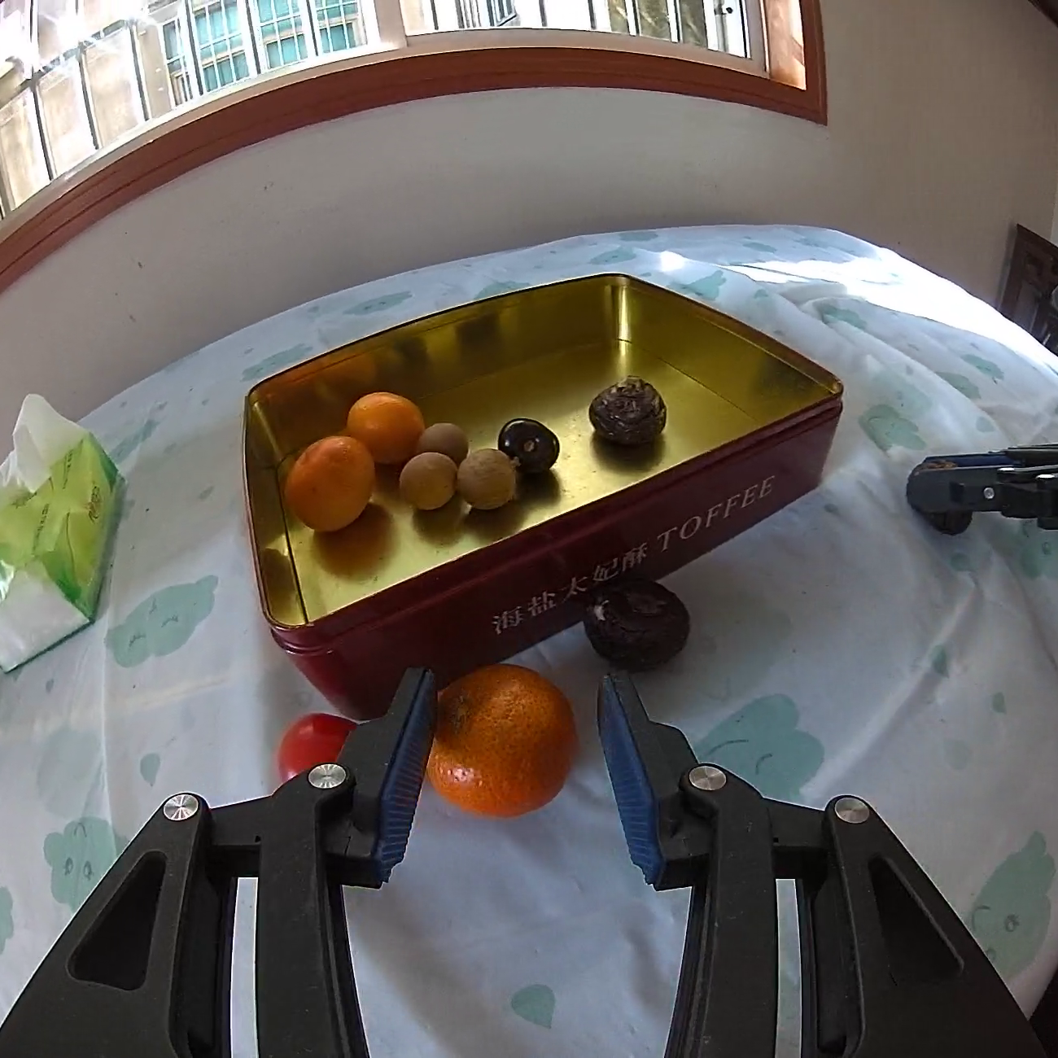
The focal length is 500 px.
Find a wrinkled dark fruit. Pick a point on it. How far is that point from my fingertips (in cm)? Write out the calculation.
Where the fingertips would meet: at (514, 681), depth ~ 13.1 cm
Wrinkled dark fruit: at (636, 622), depth ~ 14.0 cm
Ahead = object depth - fingertip depth = 14.0 - 13.1 = 0.9 cm
Right of the fingertips ~ 3.5 cm
Down from the fingertips ~ -1.4 cm
Total distance = sqrt(ahead**2 + right**2 + down**2) = sqrt(0.9**2 + 3.5**2 + (-1.4)**2) = 3.9 cm
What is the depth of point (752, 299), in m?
0.329
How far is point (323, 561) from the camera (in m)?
0.202
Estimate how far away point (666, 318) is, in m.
0.261
